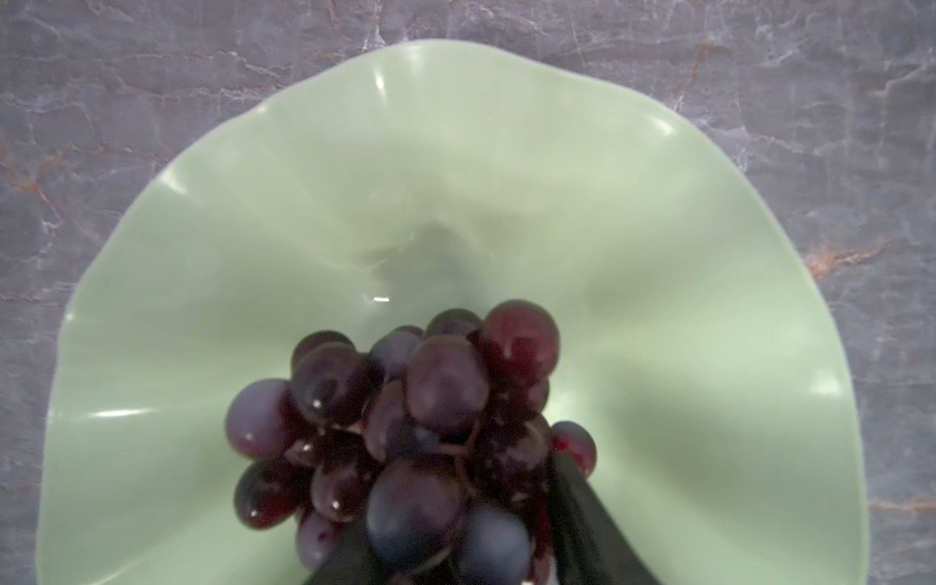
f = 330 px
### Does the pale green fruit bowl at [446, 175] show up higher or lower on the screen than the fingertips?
Higher

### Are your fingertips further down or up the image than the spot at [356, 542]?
Up

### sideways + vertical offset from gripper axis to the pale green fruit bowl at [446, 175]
Left: 0.7 centimeters and up: 7.2 centimeters

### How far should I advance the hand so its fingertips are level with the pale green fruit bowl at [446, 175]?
Roughly 4.0 centimeters

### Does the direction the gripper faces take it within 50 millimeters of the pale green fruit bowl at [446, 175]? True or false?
False

